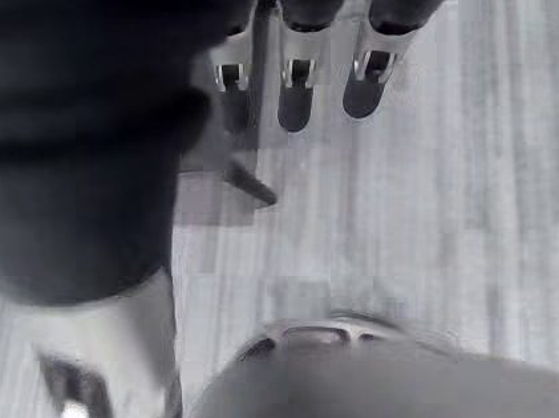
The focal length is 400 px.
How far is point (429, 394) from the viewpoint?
13.2cm

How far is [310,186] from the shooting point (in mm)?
694

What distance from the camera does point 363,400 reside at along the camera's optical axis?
12.6 cm

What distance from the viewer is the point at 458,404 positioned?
0.128 m

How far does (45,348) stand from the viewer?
63 millimetres

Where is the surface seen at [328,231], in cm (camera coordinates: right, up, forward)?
(7.8, -3.7, 67.3)

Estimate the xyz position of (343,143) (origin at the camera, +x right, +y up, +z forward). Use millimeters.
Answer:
(104, 109, 695)

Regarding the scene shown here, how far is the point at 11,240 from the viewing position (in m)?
0.050

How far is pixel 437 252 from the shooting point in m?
0.624

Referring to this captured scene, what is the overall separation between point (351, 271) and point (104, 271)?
0.615 meters

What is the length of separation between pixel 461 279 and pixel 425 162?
185mm

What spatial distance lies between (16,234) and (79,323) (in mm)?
18

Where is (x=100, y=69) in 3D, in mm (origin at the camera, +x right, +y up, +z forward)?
(-20, 15, 43)

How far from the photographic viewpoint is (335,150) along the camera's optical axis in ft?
2.283

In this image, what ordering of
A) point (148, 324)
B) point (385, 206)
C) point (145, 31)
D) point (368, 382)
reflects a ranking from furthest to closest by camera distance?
point (385, 206), point (368, 382), point (148, 324), point (145, 31)

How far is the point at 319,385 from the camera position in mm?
134

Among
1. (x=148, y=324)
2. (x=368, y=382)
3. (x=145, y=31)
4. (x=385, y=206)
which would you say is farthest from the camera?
(x=385, y=206)

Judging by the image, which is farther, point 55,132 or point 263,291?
point 263,291

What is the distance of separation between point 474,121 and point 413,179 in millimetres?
122

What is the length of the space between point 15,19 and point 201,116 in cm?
2.4

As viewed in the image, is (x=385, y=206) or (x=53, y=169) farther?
(x=385, y=206)
